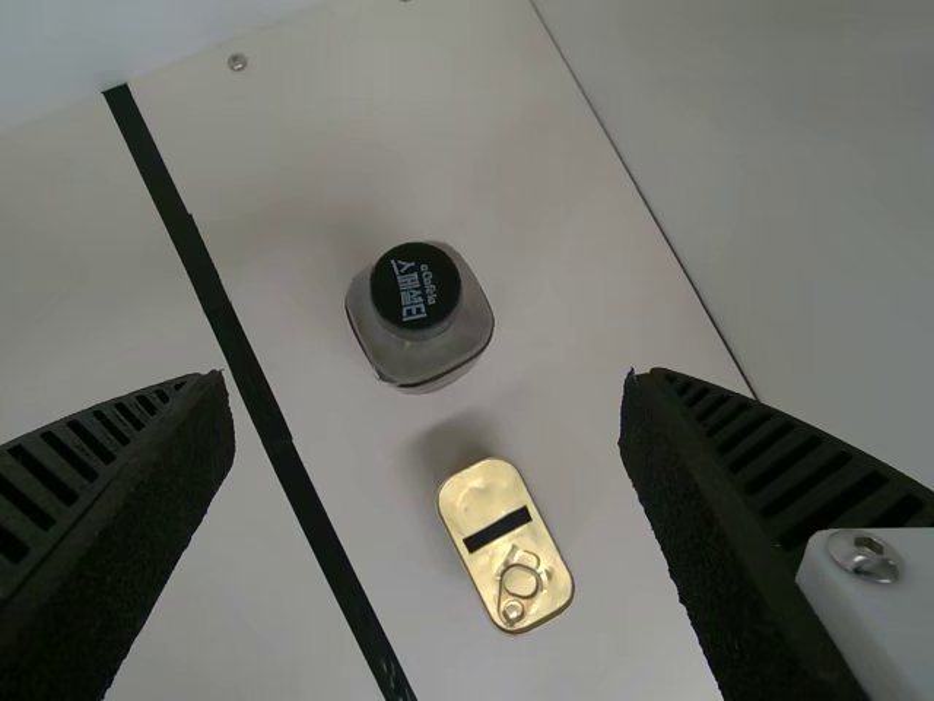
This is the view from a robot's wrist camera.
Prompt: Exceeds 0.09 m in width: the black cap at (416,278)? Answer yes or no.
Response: No

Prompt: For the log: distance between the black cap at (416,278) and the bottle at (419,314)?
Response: 0.016 m

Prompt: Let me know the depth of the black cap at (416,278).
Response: 0.239 m

